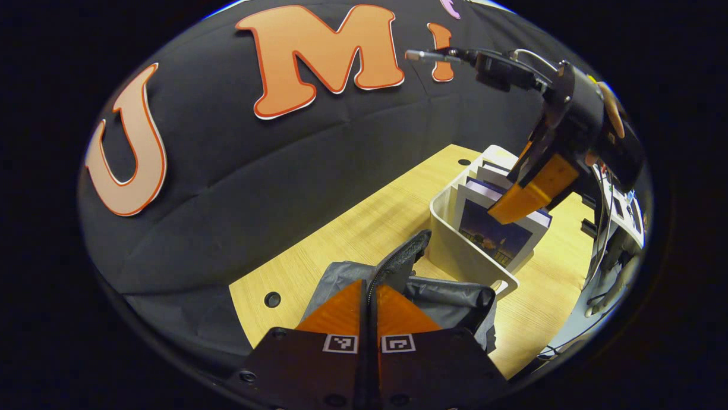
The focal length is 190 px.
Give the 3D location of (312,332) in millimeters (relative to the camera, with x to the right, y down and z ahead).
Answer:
(-24, 66, 67)

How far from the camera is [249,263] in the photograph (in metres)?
0.47

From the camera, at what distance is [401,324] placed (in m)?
0.08

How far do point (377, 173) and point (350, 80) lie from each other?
0.34 m

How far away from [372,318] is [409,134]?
0.61m

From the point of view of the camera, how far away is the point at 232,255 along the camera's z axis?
40.4cm

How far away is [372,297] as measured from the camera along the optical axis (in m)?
0.11

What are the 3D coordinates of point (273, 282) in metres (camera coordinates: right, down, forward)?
(-0.258, 0.252, 0.457)

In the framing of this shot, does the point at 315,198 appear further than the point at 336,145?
Yes

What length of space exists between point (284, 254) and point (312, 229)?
12.7cm

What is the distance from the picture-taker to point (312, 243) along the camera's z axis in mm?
547

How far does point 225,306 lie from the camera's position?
421mm

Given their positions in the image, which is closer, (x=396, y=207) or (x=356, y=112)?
(x=356, y=112)

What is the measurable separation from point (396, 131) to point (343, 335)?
57.1cm

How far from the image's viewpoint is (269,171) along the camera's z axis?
351 millimetres

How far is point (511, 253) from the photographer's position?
0.24 meters
